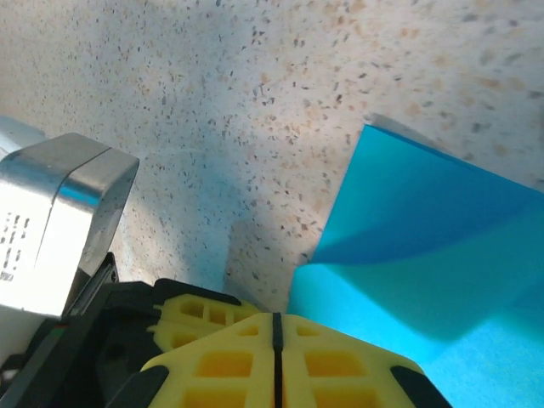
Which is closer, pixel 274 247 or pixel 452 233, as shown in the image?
pixel 452 233

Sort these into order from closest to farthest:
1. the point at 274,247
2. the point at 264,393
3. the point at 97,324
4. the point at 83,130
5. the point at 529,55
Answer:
the point at 264,393 → the point at 529,55 → the point at 97,324 → the point at 274,247 → the point at 83,130

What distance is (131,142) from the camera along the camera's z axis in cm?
22.0

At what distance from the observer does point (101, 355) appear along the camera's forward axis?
110mm

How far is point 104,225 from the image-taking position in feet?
0.364

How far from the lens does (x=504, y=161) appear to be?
0.086m

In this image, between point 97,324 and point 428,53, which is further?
point 97,324

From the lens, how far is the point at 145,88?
198 millimetres

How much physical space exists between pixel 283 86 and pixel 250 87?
0.019m

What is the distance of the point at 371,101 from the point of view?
0.352ft

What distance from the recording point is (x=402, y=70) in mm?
99

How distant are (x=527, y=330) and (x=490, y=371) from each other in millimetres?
17

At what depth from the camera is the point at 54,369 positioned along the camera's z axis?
9.9cm

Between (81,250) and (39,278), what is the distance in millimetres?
15

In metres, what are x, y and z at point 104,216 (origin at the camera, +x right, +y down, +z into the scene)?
(-0.053, 0.003, 0.104)

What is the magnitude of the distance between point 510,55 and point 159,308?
0.139 metres

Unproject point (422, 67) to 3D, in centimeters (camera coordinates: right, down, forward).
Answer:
(4.3, -4.0, 9.5)

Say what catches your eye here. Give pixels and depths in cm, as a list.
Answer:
- paper (425, 255): 10.3 cm
